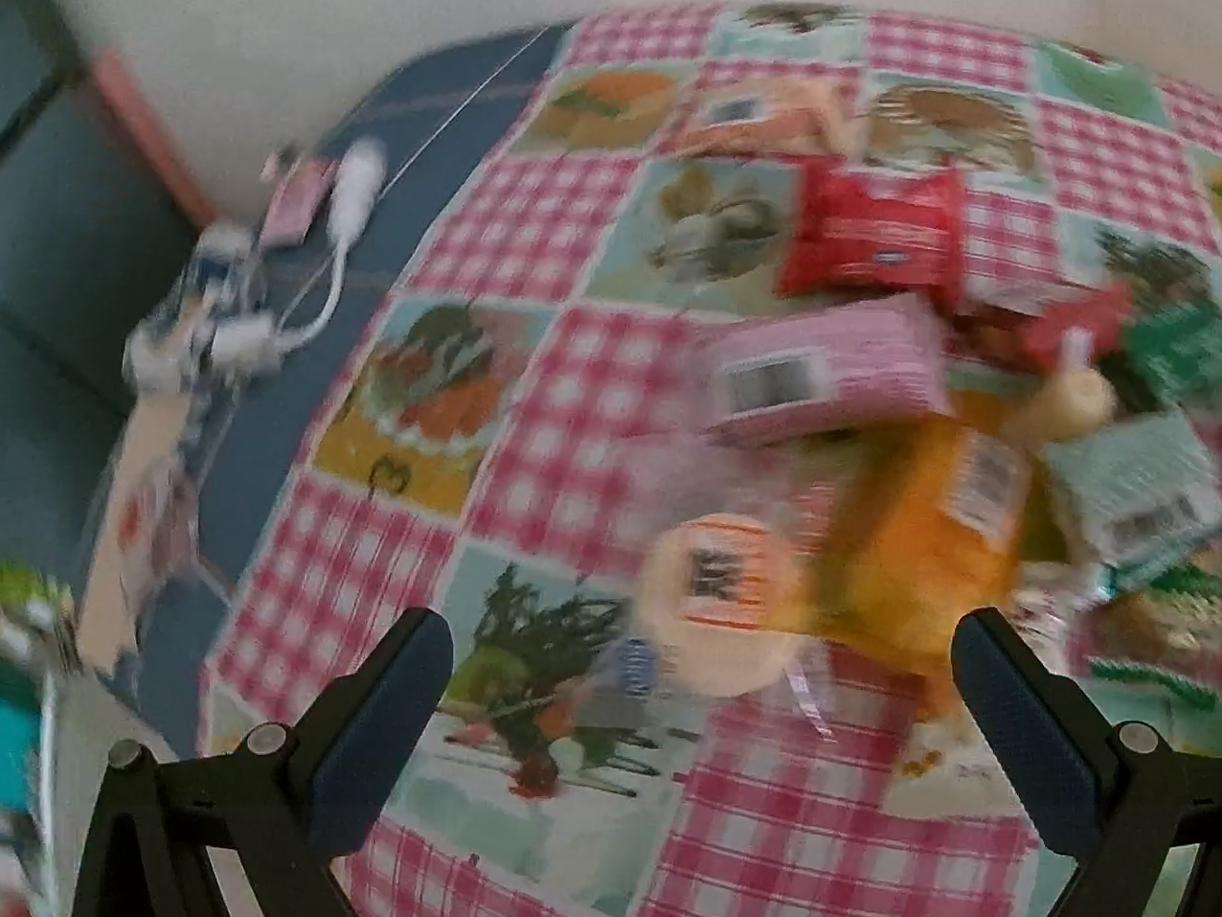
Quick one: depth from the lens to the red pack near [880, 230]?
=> 234 mm
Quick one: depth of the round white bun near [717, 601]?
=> 165 mm
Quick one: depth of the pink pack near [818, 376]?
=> 205 mm
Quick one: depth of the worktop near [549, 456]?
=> 247 mm
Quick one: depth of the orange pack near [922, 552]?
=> 148 mm
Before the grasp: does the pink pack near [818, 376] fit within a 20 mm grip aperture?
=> no
